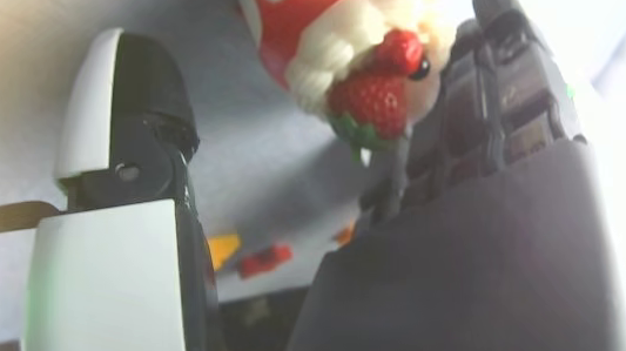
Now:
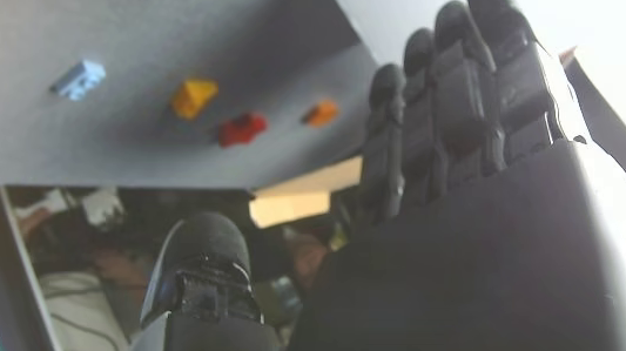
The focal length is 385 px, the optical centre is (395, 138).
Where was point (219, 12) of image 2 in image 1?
[245, 187]
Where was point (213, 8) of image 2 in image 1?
[239, 187]
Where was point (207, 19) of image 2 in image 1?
[231, 195]
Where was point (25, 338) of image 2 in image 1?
out of view
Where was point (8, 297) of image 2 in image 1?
out of view
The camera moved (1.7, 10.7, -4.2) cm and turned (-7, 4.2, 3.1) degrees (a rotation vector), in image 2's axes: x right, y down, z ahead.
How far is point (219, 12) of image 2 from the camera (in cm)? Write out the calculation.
In image 1: (245, 187)
Lens distortion: small
Without the rotation = (245, 187) rotated by (7, -4.2, -3.1) degrees = (215, 149)
Disparity in y = 149 - 12 = 137 px
Pixels from centre = 149 - 138 = 11 px
Depth = (focal length * move down - pixels from centre * move ahead) / disparity = (385 * 10.7 - 11 * (-4.2)) / 137 = (4119.5 - (-46.2)) / 137 = 4165.7 / 137 = 30.4 cm
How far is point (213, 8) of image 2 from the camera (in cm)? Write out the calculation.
In image 1: (239, 187)
Lens distortion: small
Without the rotation = (239, 187) rotated by (7, -4.2, -3.1) degrees = (208, 150)
Disparity in y = 150 - 8 = 142 px
Pixels from centre = 150 - 138 = 12 px
Depth = (focal length * move down - pixels from centre * move ahead) / disparity = (385 * 10.7 - 12 * (-4.2)) / 142 = (4119.5 - (-50.4)) / 142 = 4169.9 / 142 = 29.4 cm
